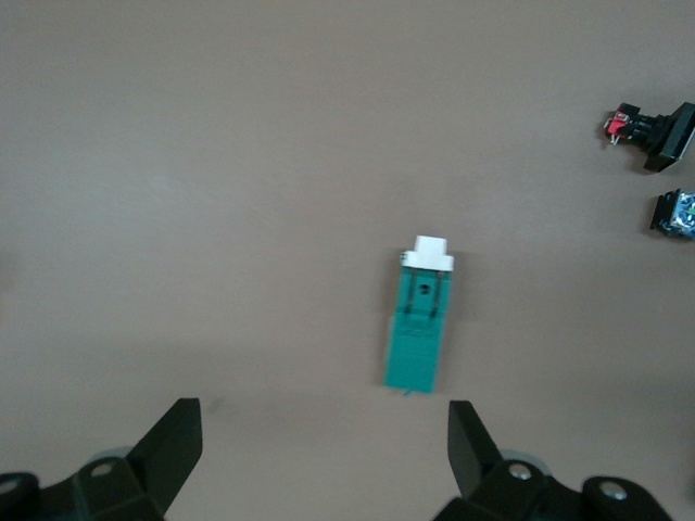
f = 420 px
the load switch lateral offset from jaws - 0.07 metres to the right
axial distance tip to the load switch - 0.19 metres
